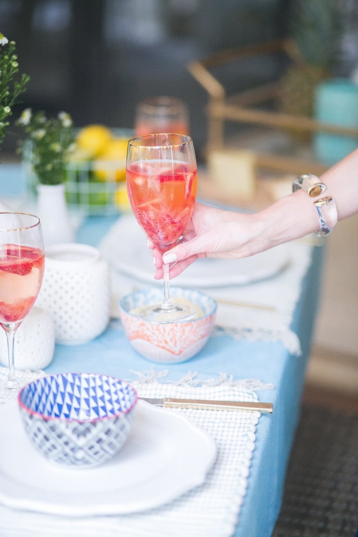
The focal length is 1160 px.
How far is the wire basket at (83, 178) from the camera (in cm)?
193.6
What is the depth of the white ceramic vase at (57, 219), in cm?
163.5
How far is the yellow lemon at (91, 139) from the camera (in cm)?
198.3
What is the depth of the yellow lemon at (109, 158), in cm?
195.2
